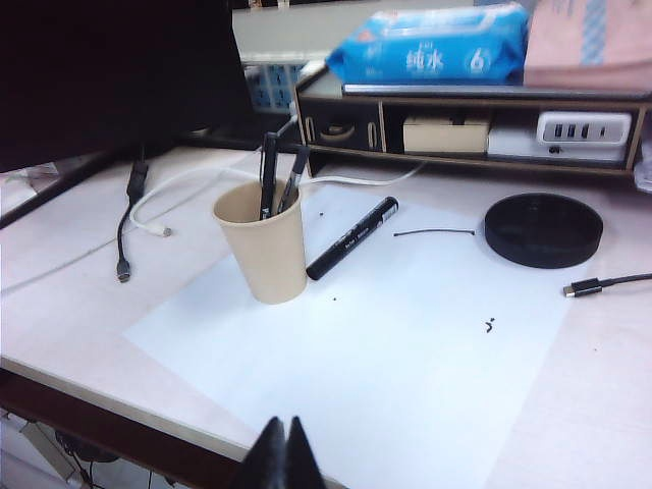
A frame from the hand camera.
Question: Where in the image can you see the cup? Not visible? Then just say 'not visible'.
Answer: (263,246)

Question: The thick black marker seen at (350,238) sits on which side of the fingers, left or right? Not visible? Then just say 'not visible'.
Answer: Easy: right.

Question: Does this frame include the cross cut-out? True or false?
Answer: false

